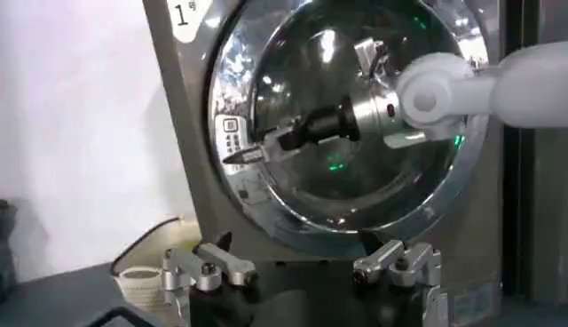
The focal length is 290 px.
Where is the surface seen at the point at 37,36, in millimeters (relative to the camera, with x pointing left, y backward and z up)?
(1034, -1219, 545)

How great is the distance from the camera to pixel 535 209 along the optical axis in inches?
26.40

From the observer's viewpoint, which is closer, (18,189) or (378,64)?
(378,64)

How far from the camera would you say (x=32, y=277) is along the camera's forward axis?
140.0cm

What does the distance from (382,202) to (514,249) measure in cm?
41.7

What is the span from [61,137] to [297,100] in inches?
49.62

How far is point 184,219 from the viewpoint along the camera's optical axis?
1.174 m

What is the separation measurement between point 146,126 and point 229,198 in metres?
0.961

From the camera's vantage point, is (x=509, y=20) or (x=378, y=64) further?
(x=509, y=20)

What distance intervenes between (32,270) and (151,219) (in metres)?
0.616

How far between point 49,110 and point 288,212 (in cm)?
131.7

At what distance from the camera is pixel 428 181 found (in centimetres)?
58.3

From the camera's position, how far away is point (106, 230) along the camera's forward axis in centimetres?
139.3

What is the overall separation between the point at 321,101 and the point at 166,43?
296mm

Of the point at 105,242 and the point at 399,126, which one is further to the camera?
the point at 105,242

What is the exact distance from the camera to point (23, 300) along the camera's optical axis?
4.151 feet

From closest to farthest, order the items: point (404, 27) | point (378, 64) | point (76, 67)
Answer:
point (378, 64) → point (404, 27) → point (76, 67)

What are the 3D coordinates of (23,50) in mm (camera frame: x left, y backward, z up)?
(1095, -1222, 490)

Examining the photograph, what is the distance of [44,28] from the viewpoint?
1.217 meters

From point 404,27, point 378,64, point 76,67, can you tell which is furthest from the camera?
point 76,67

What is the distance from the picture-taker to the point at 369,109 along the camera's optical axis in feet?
1.257

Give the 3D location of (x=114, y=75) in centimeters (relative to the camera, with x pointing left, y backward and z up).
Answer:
(74.5, -127.6, 40.4)

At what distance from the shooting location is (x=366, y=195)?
61.4 centimetres
